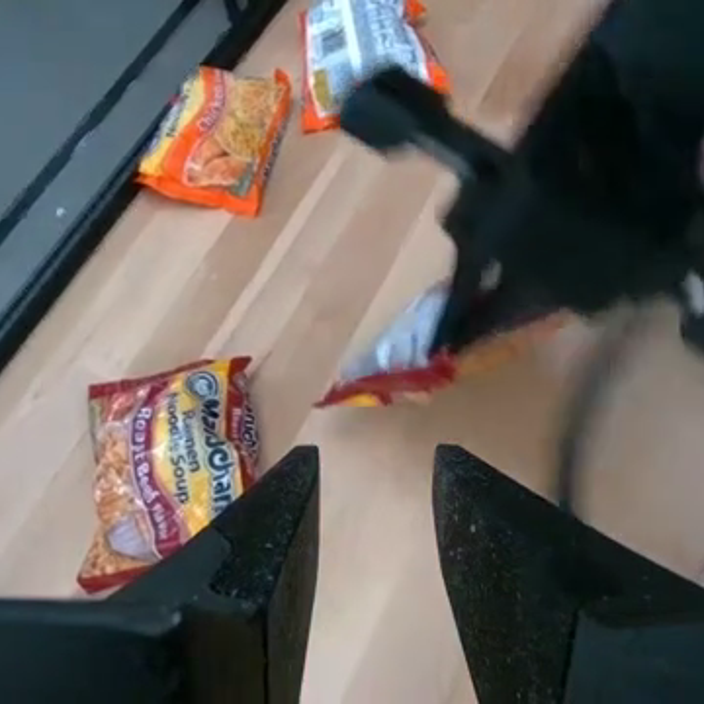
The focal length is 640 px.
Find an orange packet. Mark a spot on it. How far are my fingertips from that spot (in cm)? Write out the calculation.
Where the fingertips would meet: at (373, 468), depth ≈ 11.0 cm
Orange packet: at (358, 32), depth ≈ 53.9 cm
Ahead = object depth − fingertip depth = 53.9 − 11.0 = 42.9 cm
Right of the fingertips ≈ 2.8 cm
Down from the fingertips ≈ -29.8 cm
Total distance = √(ahead² + right² + down²) = √(42.9² + 2.8² + (-29.8)²) = 52.3 cm
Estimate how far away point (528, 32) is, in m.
0.540
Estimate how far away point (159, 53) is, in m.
2.101
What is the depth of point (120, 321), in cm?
48.0
